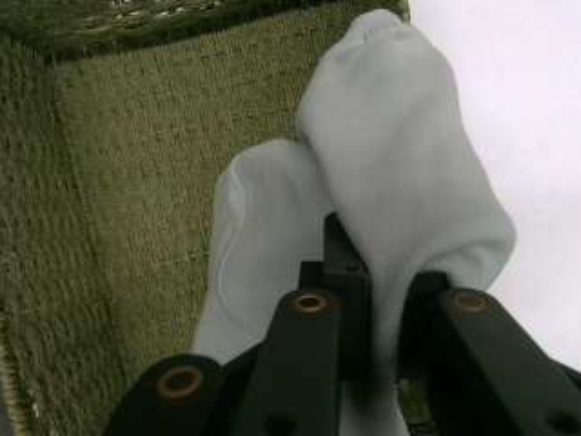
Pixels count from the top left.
From the viewpoint of this photo, the spot at pixel (255, 280) is 15.3cm away.
The depth of the spot at pixel (236, 42) is 31.4cm.
The estimated depth of the spot at pixel (569, 346) from the camera is 32.2cm.
The z-distance from the camera to the spot at pixel (0, 202) is 24.3cm.
The spot at pixel (295, 247) sits 14.0cm from the camera.
